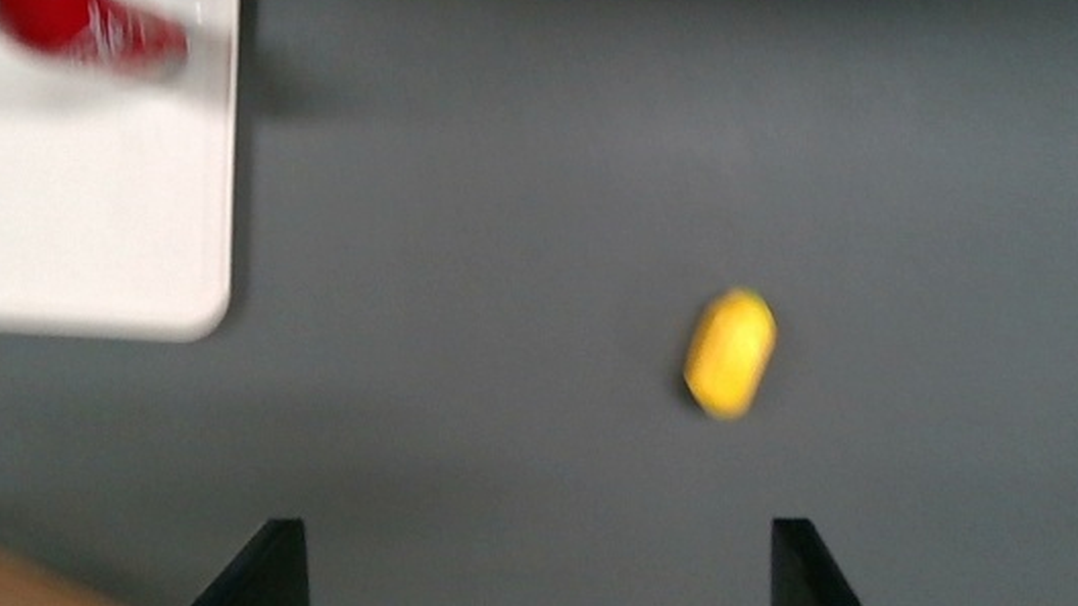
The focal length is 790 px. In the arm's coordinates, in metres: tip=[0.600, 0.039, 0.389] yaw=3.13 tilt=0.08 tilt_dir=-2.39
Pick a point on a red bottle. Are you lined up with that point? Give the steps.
Red bottle: at (60, 9)
Going straight down, the gripper lands at: (534, 302)
Gap right in the picture: about -0.239 m
Gap up in the picture: about 0.172 m
Picture right, in the arm's axes = (cos(yaw), sin(yaw)) = (cos(3.13), sin(3.13)) = (-1.000, 0.012)
Picture up, in the arm's axes = (-sin(yaw), cos(yaw)) = (-0.012, -1.000)
Move = gap right * picture right + gap up * picture up = -0.239 * (-1.000, 0.012) + 0.172 * (-0.012, -1.000) = (0.237, -0.175) m
Target = tip + move = (0.600, 0.039) + (0.237, -0.175) = (0.837, -0.136) m
Distance to move = sqrt(0.237^2 + (-0.175)^2) = 0.295 m
Lined up (within 0.02 m)? 0.295 >= 0.02, so no
